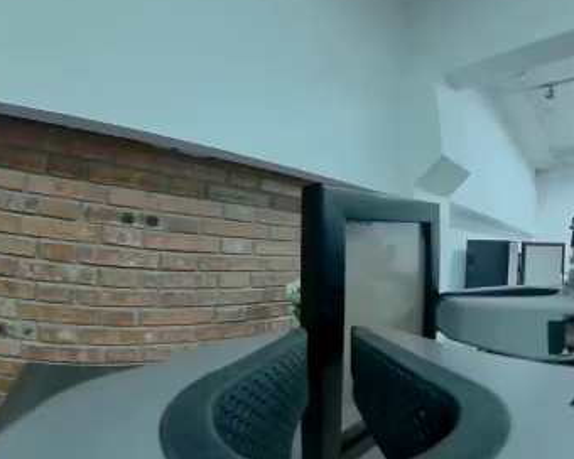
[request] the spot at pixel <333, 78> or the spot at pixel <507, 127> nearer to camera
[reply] the spot at pixel <333, 78>
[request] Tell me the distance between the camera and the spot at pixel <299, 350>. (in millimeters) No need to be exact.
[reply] around 100 millimetres
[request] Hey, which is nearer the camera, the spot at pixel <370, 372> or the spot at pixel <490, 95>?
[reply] the spot at pixel <370, 372>
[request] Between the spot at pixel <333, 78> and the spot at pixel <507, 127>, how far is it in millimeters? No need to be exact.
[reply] around 3185 millimetres
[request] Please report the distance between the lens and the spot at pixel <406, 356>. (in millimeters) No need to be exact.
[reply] around 78 millimetres
